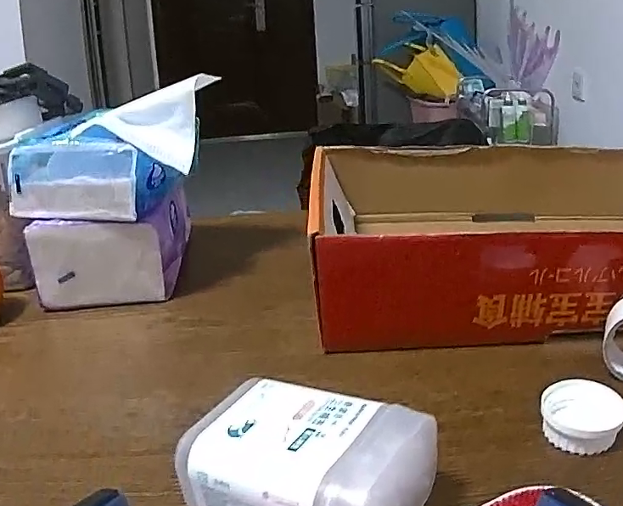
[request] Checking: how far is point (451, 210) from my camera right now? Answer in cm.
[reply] approx. 56.1 cm
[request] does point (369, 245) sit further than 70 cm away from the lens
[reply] nope
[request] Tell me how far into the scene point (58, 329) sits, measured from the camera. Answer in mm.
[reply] approx. 415 mm
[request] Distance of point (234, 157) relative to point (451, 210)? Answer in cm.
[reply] approx. 368.3 cm
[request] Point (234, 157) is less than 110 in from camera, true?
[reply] nope
